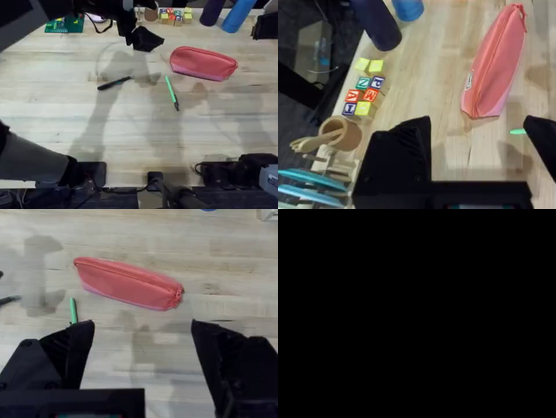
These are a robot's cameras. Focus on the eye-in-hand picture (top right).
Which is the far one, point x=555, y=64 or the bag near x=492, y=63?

Point x=555, y=64.

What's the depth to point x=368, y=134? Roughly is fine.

45 centimeters.

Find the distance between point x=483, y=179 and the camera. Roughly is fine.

35 centimeters.

